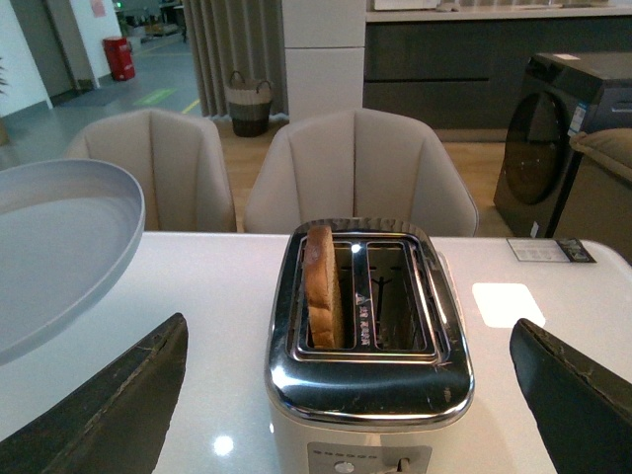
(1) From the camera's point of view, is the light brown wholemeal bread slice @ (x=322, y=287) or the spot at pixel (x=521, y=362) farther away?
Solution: The light brown wholemeal bread slice @ (x=322, y=287)
